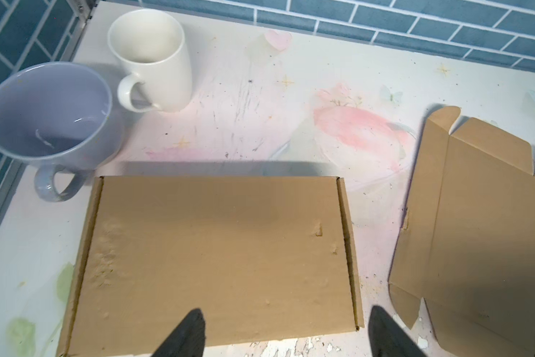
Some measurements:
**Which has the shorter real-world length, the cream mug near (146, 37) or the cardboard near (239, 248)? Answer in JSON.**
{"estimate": "cream mug"}

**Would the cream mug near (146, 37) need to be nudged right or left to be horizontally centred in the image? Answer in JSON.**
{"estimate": "right"}

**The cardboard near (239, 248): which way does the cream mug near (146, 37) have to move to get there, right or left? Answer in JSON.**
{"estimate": "right"}

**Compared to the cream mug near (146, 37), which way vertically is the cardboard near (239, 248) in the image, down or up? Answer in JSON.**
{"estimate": "down"}

